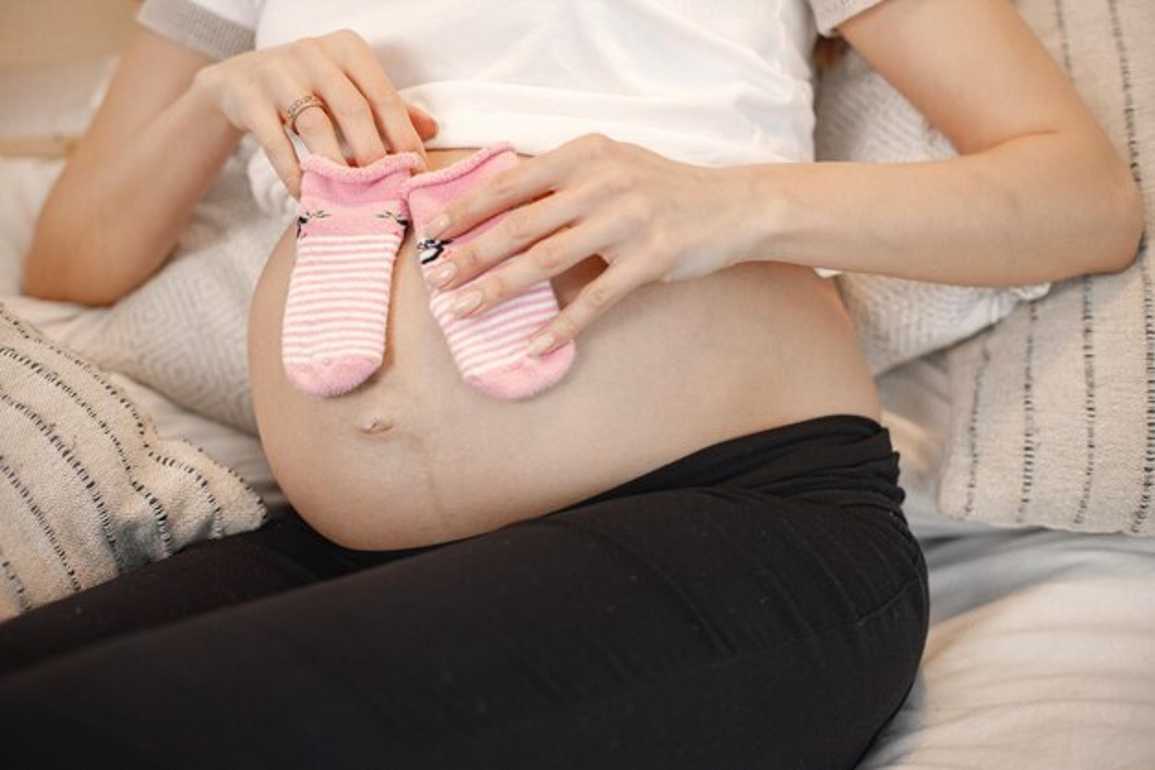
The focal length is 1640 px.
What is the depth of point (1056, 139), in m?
0.862
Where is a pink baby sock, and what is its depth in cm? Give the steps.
Position in the image: (499, 324)
Opposite edges: (443, 168), (523, 397)
Apparent span = sqrt((523 - 443)^2 + (397 - 168)^2) = 243 px
True span: about 11.9 cm
Depth = focal length * true span / apparent span = 1640 * 11.9 / 243 = 80.3 cm
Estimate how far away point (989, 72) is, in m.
0.874
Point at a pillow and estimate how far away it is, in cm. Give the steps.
Position in the image: (884, 298)
Opposite edges: (847, 54), (932, 349)
Apparent span = sqrt((932 - 847)^2 + (349 - 54)^2) = 307 px
True span: about 18.4 cm
Depth = focal length * true span / apparent span = 1640 * 18.4 / 307 = 98.3 cm
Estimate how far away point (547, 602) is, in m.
0.711
